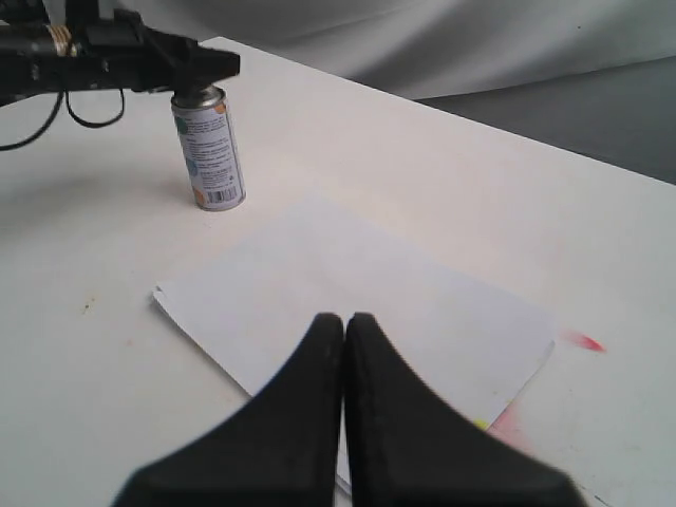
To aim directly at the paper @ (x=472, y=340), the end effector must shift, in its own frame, down.
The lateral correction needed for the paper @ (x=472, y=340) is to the right.
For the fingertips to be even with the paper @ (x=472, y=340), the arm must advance 28 centimeters.
